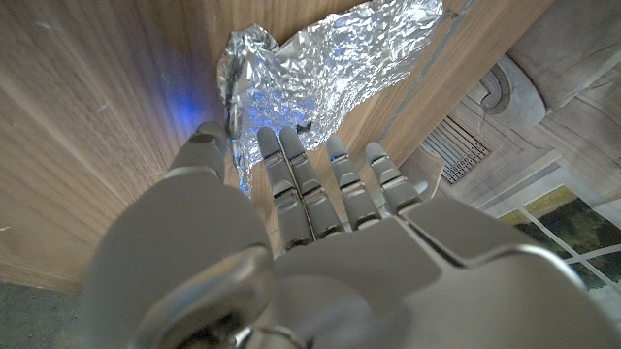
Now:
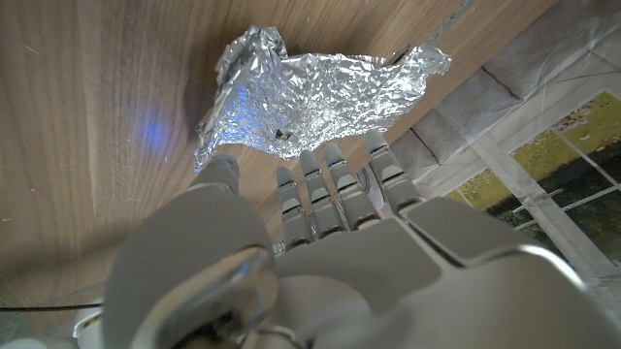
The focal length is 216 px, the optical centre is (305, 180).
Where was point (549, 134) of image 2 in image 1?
out of view
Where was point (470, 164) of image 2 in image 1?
out of view
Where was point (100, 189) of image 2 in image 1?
[98, 163]
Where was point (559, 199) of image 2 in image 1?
out of view
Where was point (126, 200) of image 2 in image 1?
[154, 175]
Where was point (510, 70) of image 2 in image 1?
out of view
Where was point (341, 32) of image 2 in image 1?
out of view
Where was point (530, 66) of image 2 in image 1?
out of view
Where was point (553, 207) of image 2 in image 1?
out of view
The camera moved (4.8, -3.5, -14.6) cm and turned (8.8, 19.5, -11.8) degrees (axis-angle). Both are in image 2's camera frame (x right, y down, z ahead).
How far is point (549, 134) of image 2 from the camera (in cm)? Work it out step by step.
Same point in image 1: out of view, so can't triangulate
Estimated depth ≈ 41.1 cm
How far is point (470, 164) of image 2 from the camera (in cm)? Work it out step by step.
Same point in image 1: out of view, so can't triangulate
Estimated depth ≈ 51.0 cm
